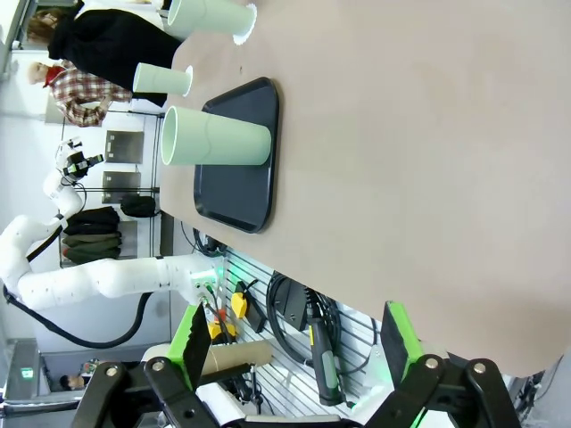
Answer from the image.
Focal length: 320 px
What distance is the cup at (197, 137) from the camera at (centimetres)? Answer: 42.1
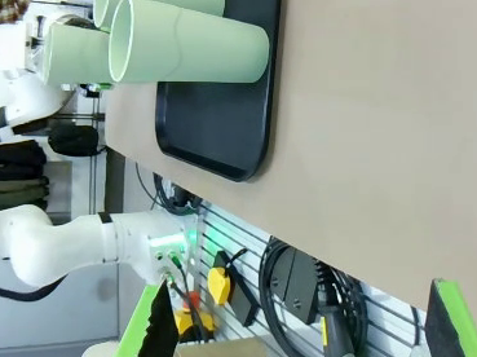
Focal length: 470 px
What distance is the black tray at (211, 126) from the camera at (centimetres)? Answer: 61.9
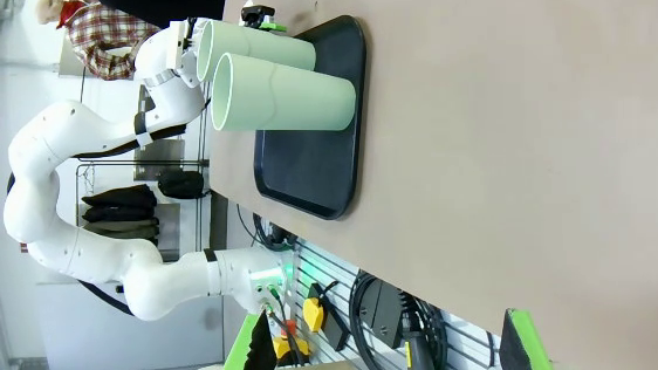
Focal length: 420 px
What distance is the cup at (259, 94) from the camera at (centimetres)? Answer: 42.1
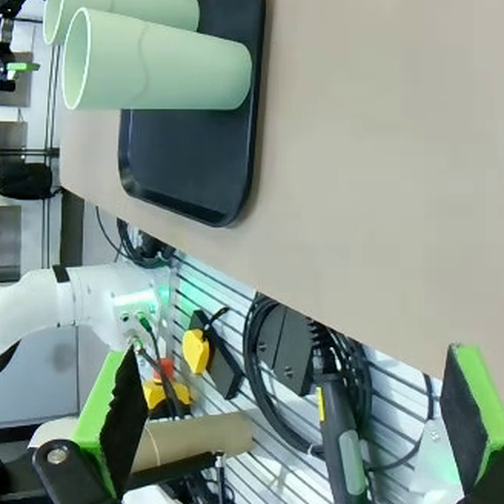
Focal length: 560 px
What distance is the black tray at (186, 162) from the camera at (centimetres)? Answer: 61.4
